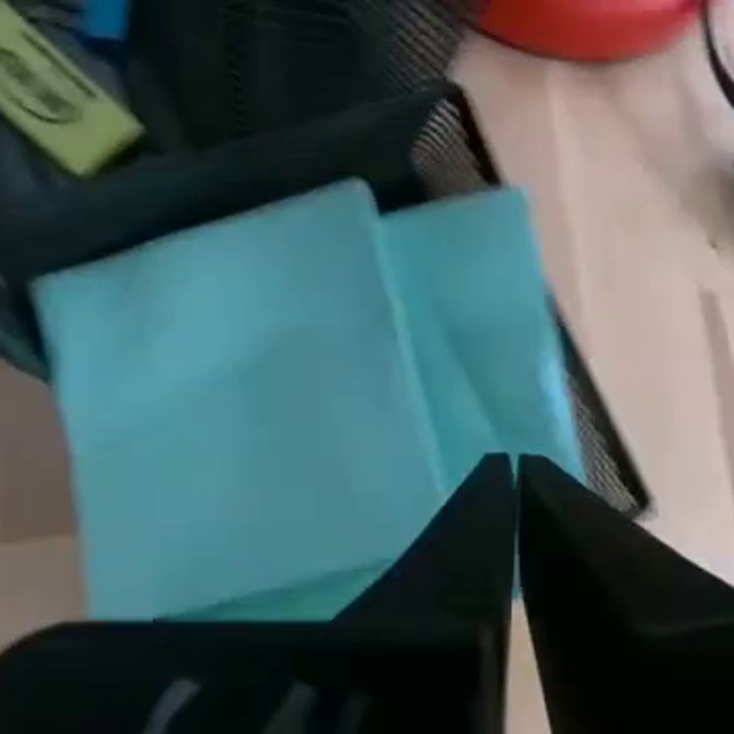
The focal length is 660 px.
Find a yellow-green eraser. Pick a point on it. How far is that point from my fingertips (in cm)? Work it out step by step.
Where the fingertips would meet: at (522, 482), depth ≈ 10.9 cm
Yellow-green eraser: at (9, 62), depth ≈ 15.6 cm
Forward = object depth - fingertip depth = 15.6 - 10.9 = 4.7 cm
Right of the fingertips ≈ -11.8 cm
Down from the fingertips ≈ -9.2 cm
Straight-line distance = √(forward² + right² + down²) = √(4.7² + (-11.8)² + (-9.2)²) = 15.7 cm
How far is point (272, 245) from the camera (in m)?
0.134
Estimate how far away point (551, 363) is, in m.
0.137
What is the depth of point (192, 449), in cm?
12.9
